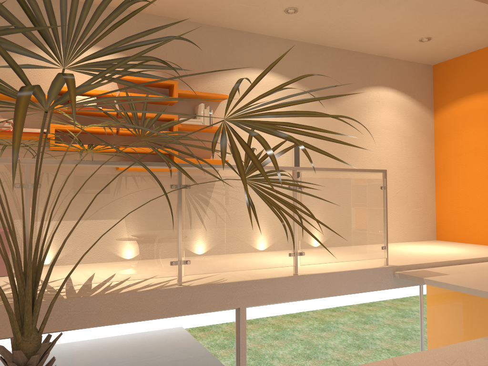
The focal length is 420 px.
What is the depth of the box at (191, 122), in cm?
447.3
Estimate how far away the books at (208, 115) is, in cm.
458.9
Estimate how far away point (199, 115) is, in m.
4.55
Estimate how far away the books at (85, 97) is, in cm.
405.9
